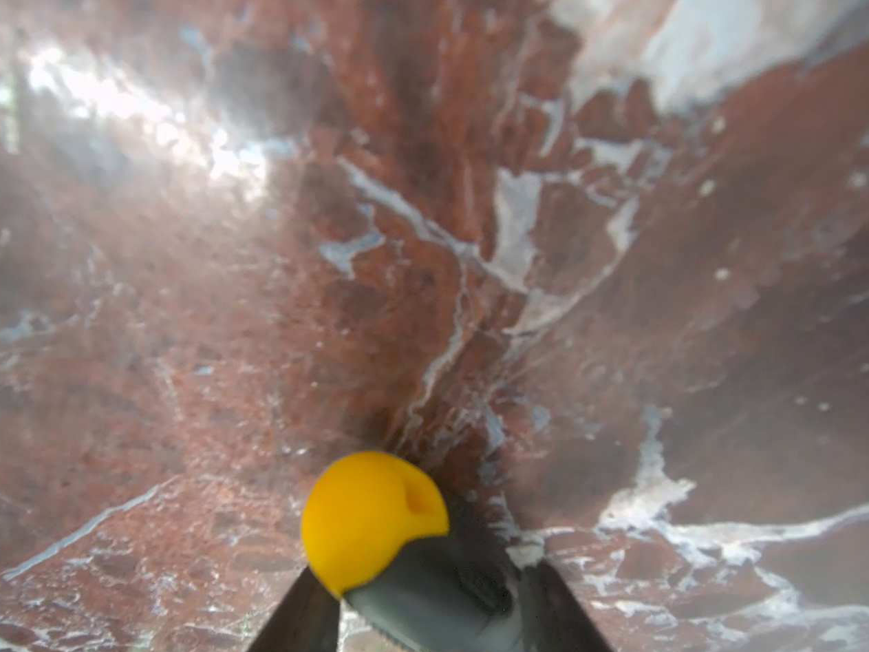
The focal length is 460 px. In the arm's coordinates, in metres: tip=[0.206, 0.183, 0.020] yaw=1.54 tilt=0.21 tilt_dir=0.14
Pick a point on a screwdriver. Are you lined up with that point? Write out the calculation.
Screwdriver: at (375, 522)
Spot straight below the gripper: (427, 509)
Error right in the picture ~ -0.009 m
Error up in the picture ~ 0.024 m (as if seen from straight overhead; perspective puts the point's pixel below the landing spot)
Picture right, in the arm's axes = (cos(yaw), sin(yaw)) = (cos(1.54), sin(1.54)) = (0.031, 1.000)
Picture up, in the arm's axes = (-sin(yaw), cos(yaw)) = (-1.000, 0.031)
Move = error right * picture right + error up * picture up = -0.009 * (0.031, 1.000) + 0.024 * (-1.000, 0.031) = (-0.024, -0.008) m
New position = tip + move = (0.206, 0.183) + (-0.024, -0.008) = (0.182, 0.175) m
Distance to move = sqrt((-0.024)**2 + (-0.008)**2) = 0.025 m
Lined up (within 0.02 m)? 0.025 >= 0.02, so no
